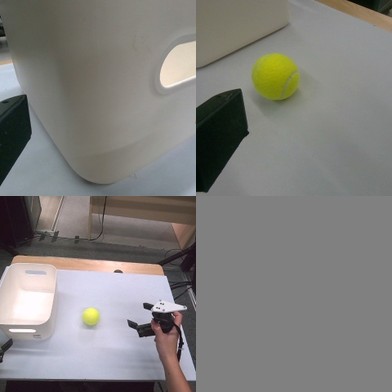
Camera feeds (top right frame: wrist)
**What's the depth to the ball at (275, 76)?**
0.232 m

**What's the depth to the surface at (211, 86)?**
0.315 m

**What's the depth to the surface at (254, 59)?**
0.349 m

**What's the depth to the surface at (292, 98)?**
0.274 m

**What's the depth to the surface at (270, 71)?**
0.232 m

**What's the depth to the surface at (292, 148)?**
0.222 m

